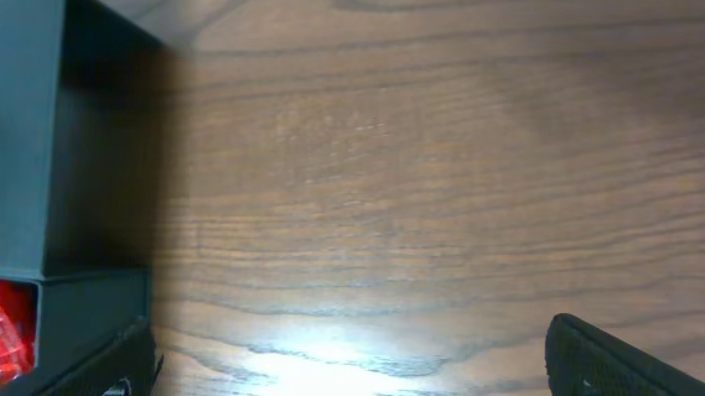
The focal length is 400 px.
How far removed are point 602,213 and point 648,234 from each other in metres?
0.023

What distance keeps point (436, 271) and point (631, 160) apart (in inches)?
4.63

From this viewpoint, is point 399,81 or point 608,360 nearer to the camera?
point 608,360

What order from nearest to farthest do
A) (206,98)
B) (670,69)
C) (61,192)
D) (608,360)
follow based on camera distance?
1. (608,360)
2. (670,69)
3. (61,192)
4. (206,98)

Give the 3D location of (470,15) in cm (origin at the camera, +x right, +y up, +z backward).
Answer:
(7.0, 10.9, -24.2)

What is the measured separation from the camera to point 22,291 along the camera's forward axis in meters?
0.275

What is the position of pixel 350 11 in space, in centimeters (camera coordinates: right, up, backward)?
(-0.2, 12.4, -26.6)

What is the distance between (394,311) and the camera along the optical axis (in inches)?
9.59

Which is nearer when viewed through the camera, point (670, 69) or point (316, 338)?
point (670, 69)

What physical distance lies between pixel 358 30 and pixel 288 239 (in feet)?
0.478

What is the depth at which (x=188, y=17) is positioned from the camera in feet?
1.011

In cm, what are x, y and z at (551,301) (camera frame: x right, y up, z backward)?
(10.7, -5.6, -21.7)

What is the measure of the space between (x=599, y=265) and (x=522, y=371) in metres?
0.070

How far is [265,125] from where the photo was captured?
280 mm

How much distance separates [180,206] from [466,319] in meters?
0.216

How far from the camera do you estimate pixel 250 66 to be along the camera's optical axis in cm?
28.8

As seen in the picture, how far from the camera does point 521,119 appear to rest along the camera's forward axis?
229 mm

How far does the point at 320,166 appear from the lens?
0.265 meters

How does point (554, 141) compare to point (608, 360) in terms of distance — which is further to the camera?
point (554, 141)

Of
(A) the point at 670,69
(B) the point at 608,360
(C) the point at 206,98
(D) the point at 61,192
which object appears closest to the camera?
(B) the point at 608,360

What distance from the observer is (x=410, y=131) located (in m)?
0.248

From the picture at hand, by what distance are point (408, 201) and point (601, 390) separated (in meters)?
0.176

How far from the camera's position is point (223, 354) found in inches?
10.96
